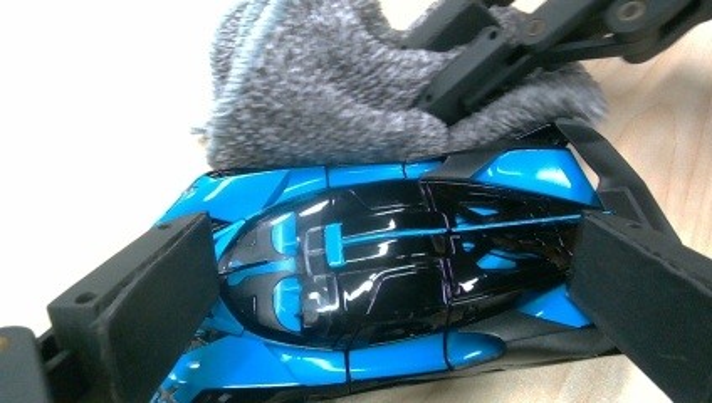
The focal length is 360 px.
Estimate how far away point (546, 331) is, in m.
0.086
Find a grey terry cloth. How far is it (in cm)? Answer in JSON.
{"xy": [319, 83], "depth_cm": 10.6}
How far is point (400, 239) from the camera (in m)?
0.089
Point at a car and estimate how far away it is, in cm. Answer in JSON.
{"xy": [393, 264], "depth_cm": 8.7}
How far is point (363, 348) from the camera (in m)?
0.087
